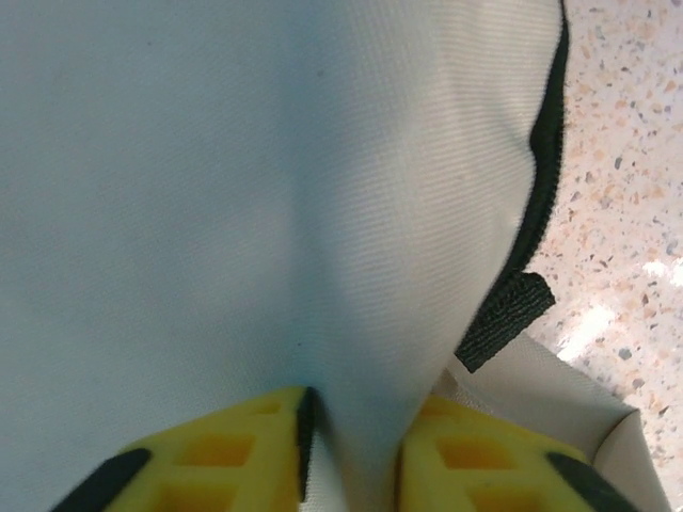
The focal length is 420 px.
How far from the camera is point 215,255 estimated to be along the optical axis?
10.9 cm

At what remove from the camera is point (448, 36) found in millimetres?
62

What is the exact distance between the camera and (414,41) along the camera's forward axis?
0.061m

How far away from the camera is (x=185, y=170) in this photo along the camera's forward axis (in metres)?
0.109

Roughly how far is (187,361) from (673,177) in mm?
154

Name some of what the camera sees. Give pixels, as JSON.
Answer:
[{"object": "black edge strip", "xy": [546, 128]}]

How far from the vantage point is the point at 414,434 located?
0.068 metres

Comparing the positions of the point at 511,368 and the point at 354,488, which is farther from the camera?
the point at 511,368

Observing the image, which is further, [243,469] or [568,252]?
[568,252]

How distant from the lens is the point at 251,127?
96 mm

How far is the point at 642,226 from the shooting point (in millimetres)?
125

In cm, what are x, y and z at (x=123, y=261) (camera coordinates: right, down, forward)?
(-6.6, 0.2, 12.4)

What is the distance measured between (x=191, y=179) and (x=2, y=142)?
7.0 centimetres

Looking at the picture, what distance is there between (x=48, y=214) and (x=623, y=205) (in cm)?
17.7

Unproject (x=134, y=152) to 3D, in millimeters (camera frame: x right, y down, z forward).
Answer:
(-58, -29, 116)

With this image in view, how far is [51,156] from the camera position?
4.95 inches

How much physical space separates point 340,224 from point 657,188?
0.111 meters

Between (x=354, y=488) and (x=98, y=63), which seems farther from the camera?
(x=98, y=63)
